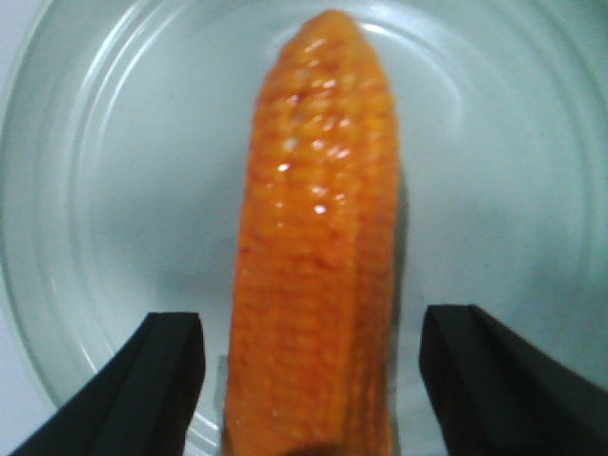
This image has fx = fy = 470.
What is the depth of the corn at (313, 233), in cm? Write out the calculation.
True size ≈ 3.8 cm
Edges: (239, 232), (394, 236)
Size in pixels = √((394 - 239)² + (236 - 232)²) = 155 px
Depth = focal length × true size / size in pixels = 470 × 3.8 / 155 = 11.5 cm
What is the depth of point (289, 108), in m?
0.110
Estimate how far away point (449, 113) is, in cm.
13.7
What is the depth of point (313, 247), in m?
0.106
